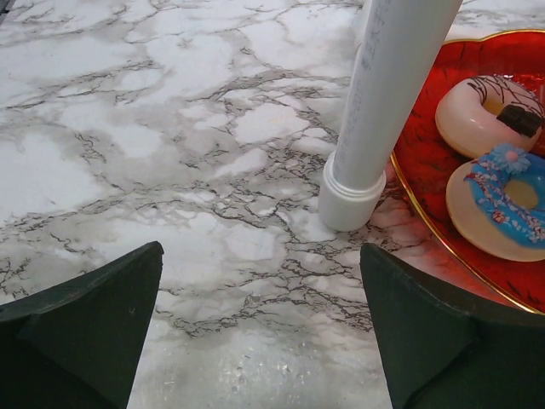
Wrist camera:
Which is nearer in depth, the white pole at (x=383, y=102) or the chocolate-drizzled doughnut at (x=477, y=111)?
the white pole
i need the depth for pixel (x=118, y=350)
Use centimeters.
10.9 centimeters
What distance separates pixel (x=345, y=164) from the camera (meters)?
0.158 meters
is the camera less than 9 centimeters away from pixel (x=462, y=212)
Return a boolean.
false
